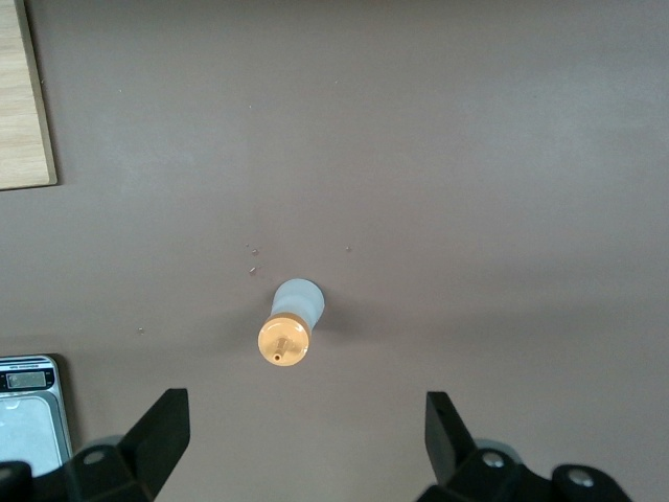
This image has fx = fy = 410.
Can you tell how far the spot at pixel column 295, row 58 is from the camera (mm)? 532 millimetres
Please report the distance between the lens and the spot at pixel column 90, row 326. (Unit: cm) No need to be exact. 59 centimetres
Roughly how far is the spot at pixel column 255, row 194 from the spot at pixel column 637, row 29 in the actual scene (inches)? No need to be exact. 21 inches
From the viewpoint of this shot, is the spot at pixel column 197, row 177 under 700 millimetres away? Yep
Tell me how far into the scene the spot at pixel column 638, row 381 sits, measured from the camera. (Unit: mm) 582 millimetres
